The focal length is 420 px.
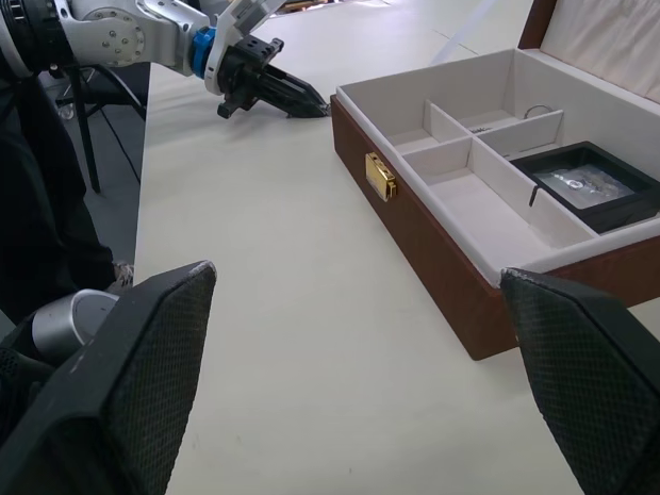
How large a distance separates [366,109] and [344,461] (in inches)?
10.08

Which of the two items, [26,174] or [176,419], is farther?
[26,174]

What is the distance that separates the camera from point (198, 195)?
0.330 metres

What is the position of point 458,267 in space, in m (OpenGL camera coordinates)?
(0.060, -0.010, -0.195)

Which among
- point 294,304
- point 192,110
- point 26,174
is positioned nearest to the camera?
point 294,304

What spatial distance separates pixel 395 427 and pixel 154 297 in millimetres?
143

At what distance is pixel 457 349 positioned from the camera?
0.684 feet

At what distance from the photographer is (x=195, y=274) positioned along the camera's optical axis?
0.088m

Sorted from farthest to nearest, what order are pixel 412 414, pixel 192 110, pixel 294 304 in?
pixel 192 110 > pixel 294 304 > pixel 412 414

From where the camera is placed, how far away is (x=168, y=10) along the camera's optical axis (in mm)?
386

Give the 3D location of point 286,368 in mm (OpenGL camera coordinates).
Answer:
(-22, -61, -207)

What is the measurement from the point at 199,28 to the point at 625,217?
0.389 m

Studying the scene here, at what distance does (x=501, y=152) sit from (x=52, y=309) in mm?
423

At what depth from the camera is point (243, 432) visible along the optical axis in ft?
0.606

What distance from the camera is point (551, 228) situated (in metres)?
0.247

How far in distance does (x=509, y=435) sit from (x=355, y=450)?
0.213 ft

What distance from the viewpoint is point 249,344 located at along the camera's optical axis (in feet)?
0.720

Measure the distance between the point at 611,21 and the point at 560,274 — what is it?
0.235 metres

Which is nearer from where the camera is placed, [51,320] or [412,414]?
[412,414]

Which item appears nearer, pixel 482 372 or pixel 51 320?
pixel 482 372

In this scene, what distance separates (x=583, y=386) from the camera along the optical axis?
2.85 inches

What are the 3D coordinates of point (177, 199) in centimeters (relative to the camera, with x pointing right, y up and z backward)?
(-12.2, 3.8, -32.9)

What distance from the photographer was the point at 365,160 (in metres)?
0.286
